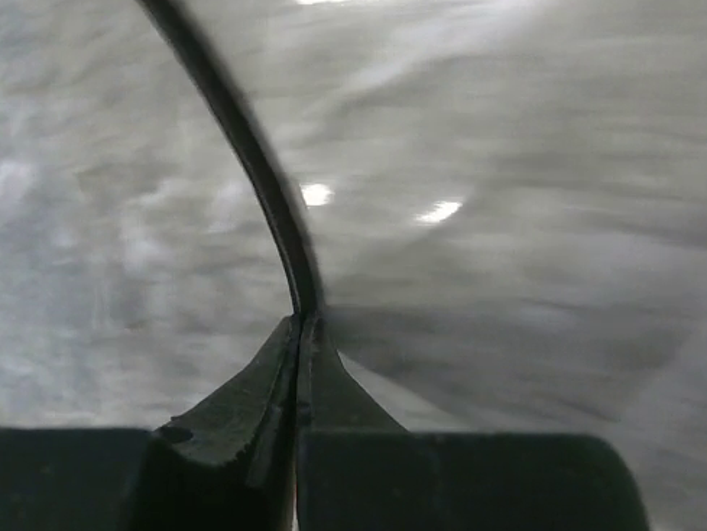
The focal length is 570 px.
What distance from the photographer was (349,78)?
0.399 ft

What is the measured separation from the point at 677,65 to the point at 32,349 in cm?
26.4

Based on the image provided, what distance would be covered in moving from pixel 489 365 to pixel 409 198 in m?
0.04

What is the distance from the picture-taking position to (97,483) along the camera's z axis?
0.104 ft

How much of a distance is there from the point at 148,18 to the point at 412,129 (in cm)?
8.0

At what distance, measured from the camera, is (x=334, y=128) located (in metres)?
0.13

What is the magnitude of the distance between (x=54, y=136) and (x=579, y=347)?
0.562 ft

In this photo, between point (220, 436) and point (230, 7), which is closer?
point (220, 436)

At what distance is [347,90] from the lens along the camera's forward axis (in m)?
0.12

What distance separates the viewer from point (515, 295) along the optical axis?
12.0 centimetres

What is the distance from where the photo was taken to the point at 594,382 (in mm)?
118

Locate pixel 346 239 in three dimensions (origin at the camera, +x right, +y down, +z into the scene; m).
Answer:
(-0.002, -0.006, 0.137)

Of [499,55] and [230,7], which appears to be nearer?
[499,55]

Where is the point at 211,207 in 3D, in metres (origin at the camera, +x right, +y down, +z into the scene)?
(-0.040, -0.016, 0.157)

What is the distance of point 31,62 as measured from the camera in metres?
0.18

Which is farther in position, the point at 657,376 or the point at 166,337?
the point at 166,337

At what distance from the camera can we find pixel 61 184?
19.2 cm

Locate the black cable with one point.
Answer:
(253, 161)
